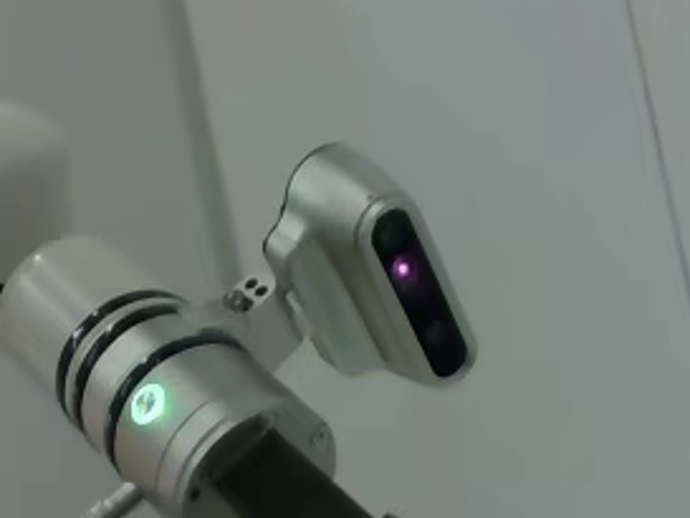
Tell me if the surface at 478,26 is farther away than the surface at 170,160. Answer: no
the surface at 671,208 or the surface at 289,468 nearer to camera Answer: surface at 289,468
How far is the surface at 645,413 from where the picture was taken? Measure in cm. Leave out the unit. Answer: 79.2
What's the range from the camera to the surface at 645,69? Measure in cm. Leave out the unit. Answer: 74.1
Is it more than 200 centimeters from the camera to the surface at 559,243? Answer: no
